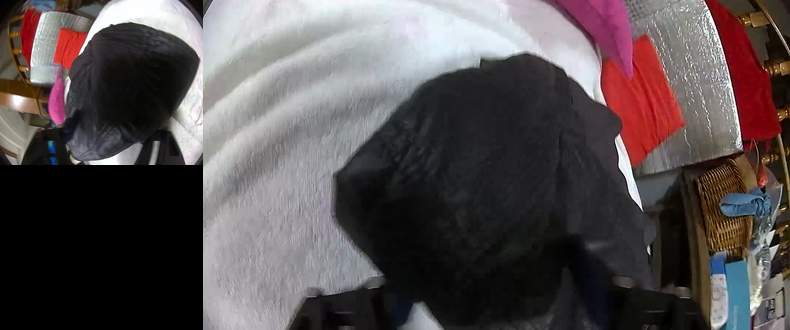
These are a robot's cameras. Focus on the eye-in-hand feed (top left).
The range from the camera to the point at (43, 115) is 36.7 inches.
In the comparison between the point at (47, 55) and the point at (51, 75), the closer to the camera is the point at (47, 55).
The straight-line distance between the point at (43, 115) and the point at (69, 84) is 35.2 inches.
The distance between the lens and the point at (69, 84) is 22.6 inches.
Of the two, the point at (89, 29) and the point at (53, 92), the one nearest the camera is the point at (53, 92).
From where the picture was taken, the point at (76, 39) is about 21.8 inches away.
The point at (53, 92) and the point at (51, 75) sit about 18.2 inches from each other.
